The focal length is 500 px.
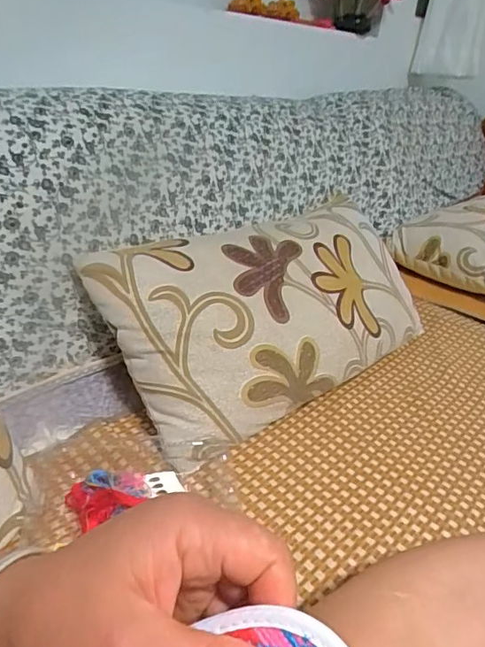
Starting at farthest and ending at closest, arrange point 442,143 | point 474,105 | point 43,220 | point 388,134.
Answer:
1. point 474,105
2. point 442,143
3. point 388,134
4. point 43,220

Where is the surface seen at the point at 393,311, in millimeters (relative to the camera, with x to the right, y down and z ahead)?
(285, -23, 932)

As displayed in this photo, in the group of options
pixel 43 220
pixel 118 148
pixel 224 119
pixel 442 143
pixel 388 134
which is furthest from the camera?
pixel 442 143

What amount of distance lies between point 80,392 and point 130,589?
2.019ft

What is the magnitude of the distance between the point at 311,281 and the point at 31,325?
1.463 feet

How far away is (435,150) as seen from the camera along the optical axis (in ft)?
5.041

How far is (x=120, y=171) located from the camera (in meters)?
0.782

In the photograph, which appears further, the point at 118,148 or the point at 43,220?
the point at 118,148

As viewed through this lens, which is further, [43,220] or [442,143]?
[442,143]

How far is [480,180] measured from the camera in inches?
70.51

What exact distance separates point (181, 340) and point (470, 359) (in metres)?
0.627

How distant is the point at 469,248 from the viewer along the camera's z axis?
123.6 centimetres

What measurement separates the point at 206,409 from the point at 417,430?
13.56 inches

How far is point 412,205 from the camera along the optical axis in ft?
4.685

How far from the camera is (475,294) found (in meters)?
1.253

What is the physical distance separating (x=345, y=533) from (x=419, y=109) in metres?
1.395

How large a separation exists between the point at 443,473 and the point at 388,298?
1.147ft

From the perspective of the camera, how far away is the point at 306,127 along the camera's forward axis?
1.159 meters

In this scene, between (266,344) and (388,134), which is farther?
(388,134)

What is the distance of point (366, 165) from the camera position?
4.188ft

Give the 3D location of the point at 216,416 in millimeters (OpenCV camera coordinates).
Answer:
(-36, 127, 680)

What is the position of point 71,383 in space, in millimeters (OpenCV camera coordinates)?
(-258, 91, 751)

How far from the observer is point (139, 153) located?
82.1cm
